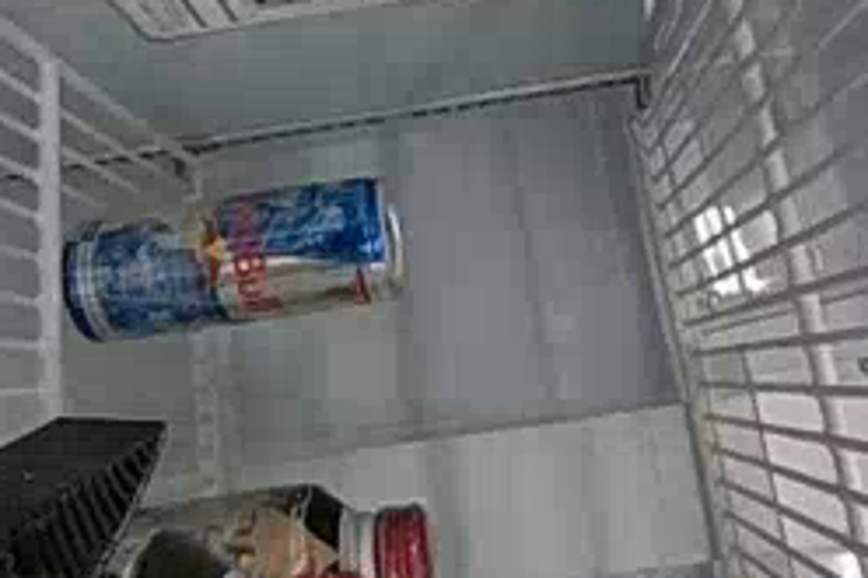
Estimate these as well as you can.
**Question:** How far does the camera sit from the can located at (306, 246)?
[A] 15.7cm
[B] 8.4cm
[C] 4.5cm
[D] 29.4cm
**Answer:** [D]

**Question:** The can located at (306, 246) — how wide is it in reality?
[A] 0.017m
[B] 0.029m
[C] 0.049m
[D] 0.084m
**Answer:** [C]

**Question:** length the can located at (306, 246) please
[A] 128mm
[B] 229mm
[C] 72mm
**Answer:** [C]

